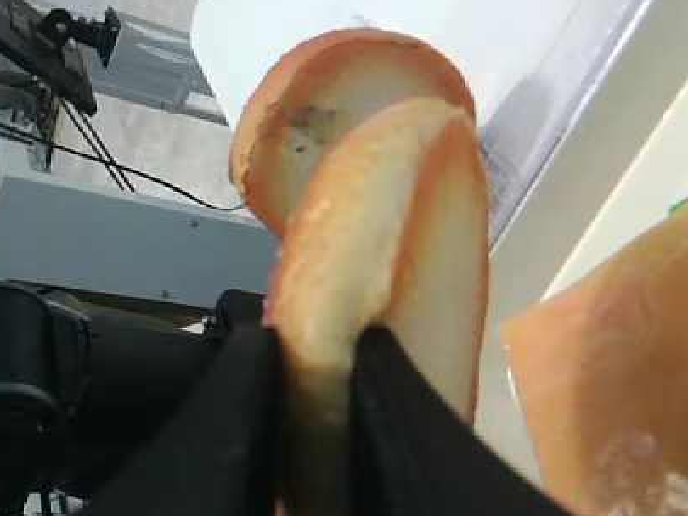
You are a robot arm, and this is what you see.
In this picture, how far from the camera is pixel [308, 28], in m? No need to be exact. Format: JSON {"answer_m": 0.50}
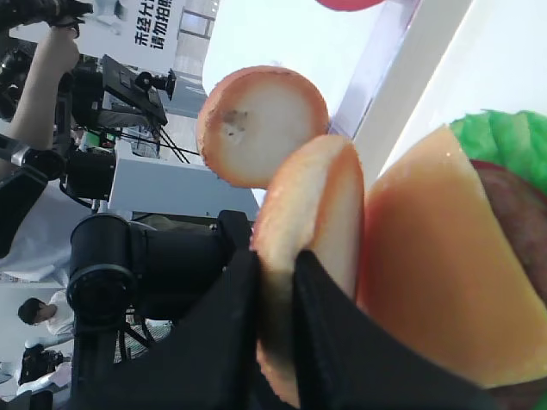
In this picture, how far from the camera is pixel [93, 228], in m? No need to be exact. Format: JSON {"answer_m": 0.44}
